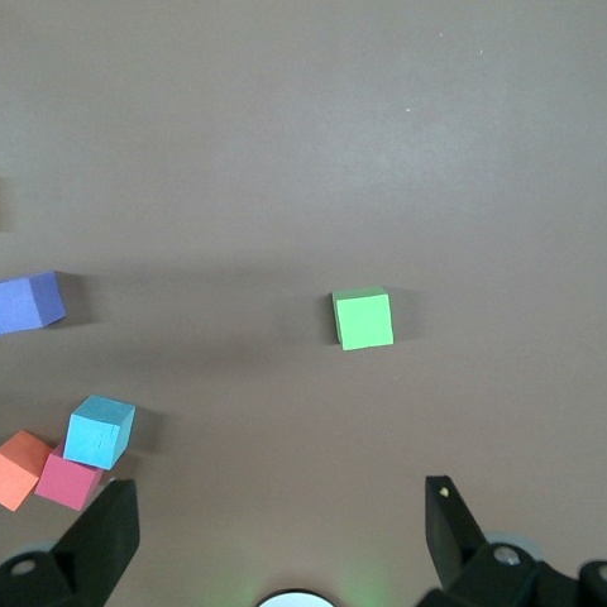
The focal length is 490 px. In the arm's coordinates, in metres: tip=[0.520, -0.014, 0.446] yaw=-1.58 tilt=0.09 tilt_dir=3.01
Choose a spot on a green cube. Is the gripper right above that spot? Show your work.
Green cube: pixel (361, 309)
Where the gripper would land: (307, 278)
Error right in the picture: about 0.061 m
Error up in the picture: about -0.026 m
Picture right, in the arm's axes = (cos(yaw), sin(yaw)) = (cos(-1.58), sin(-1.58)) = (-0.009, -1.000)
Picture up, in the arm's axes = (-sin(yaw), cos(yaw)) = (1.000, -0.009)
Move = error right * picture right + error up * picture up = 0.061 * (-0.009, -1.000) + (-0.026) * (1.000, -0.009) = (-0.027, -0.061) m
New position = tip + move = (0.520, -0.014) + (-0.027, -0.061) = (0.493, -0.075) m
Distance to move = sqrt((-0.027)^2 + (-0.061)^2) = 0.067 m
Lined up (within 0.02 m)? 0.067 >= 0.02, so no
